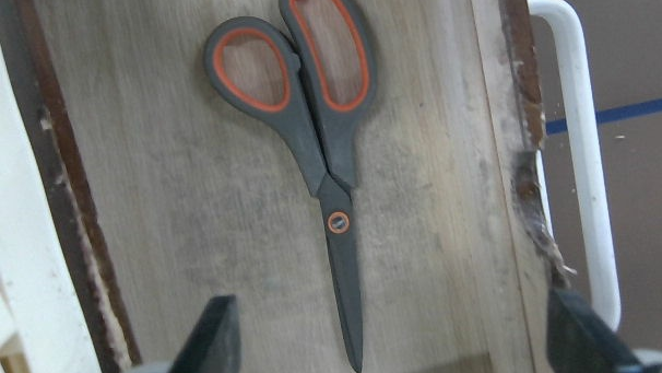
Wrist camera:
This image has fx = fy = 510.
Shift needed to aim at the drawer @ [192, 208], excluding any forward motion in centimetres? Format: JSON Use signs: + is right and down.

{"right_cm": -9.1, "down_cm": -0.6}

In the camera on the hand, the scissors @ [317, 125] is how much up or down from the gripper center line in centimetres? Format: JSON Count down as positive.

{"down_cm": -4.7}

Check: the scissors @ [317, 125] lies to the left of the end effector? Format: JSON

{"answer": true}

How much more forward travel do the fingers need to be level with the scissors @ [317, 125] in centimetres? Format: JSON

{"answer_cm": 8.9}

